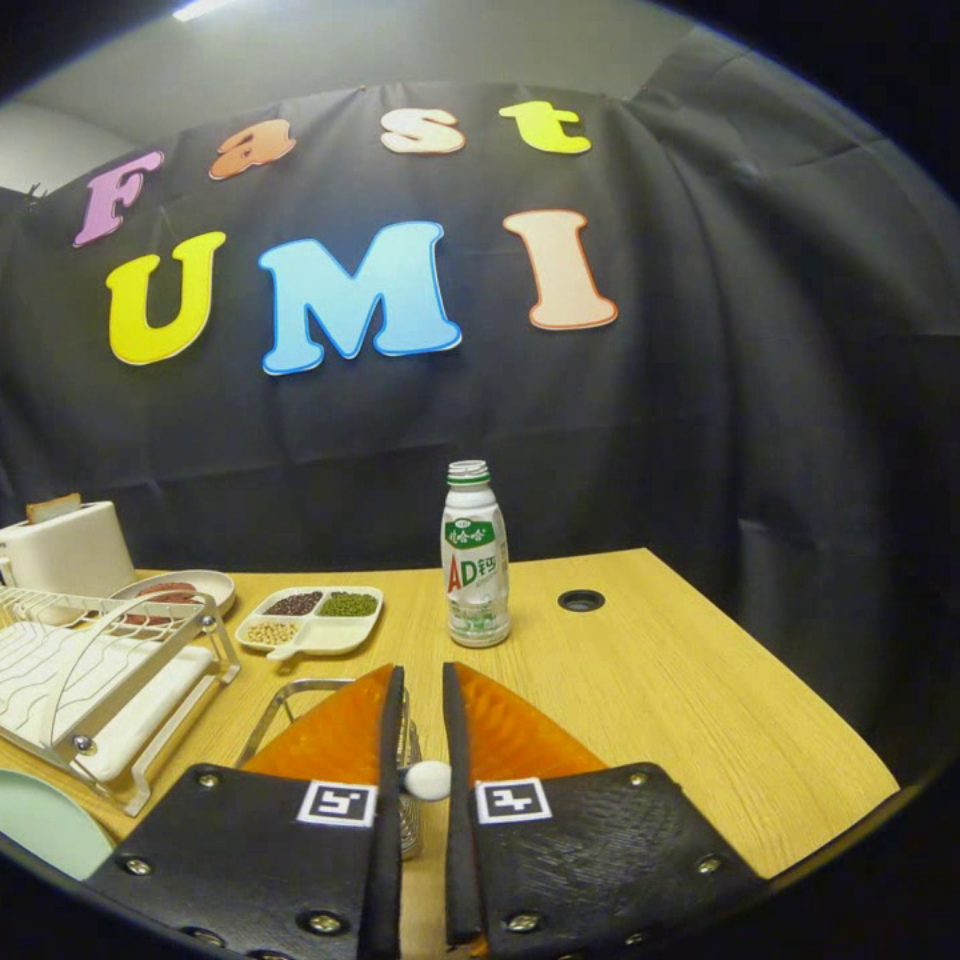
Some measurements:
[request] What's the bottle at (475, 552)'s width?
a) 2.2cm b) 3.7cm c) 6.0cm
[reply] c
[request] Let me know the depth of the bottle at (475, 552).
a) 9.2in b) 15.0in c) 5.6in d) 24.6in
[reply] b
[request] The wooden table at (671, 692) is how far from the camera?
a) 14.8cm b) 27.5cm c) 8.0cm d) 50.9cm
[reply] b
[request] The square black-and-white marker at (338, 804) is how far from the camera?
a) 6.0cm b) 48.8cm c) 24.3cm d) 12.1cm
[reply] a
